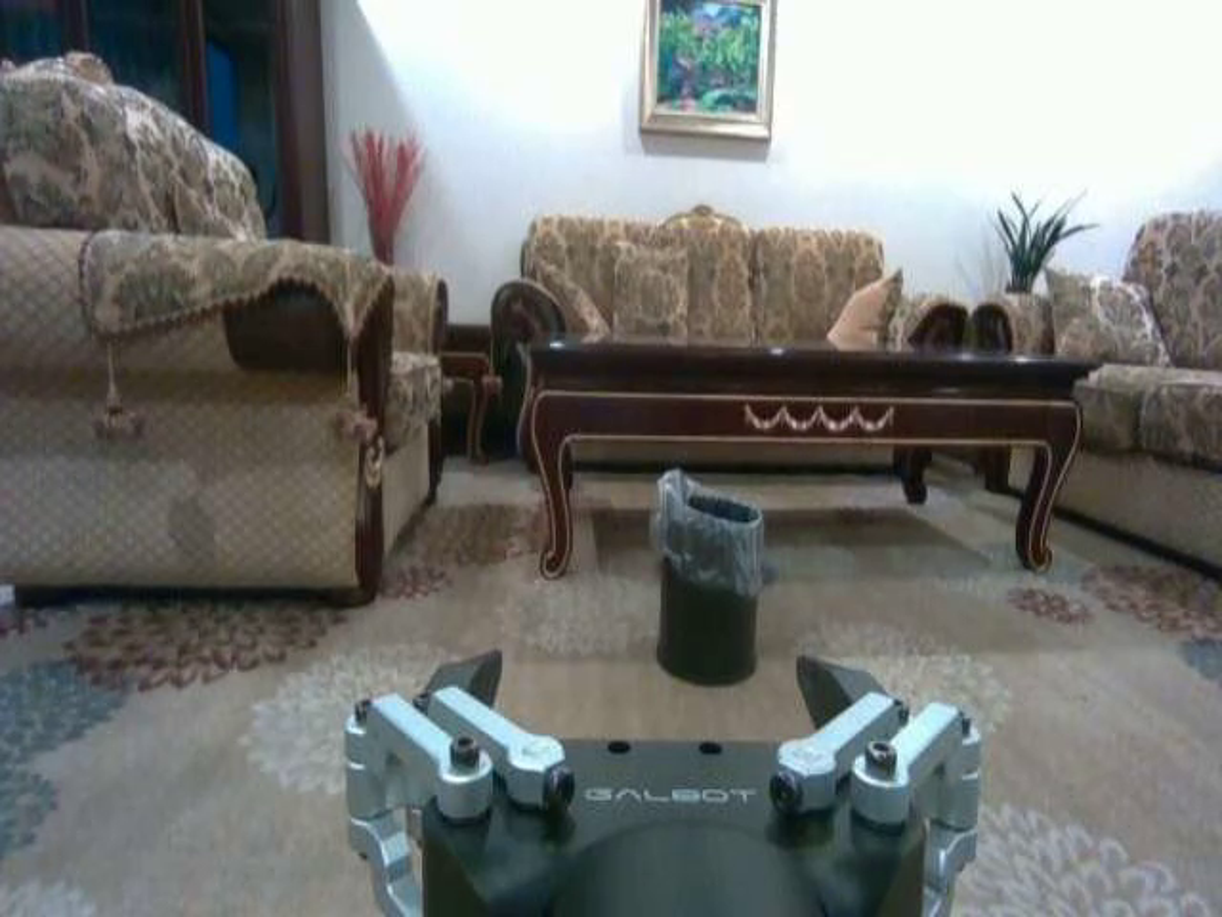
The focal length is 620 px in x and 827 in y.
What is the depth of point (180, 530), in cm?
146.1
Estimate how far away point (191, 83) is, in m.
2.988
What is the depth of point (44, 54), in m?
2.864
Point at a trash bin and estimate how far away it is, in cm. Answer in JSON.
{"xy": [707, 533], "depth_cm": 124.4}
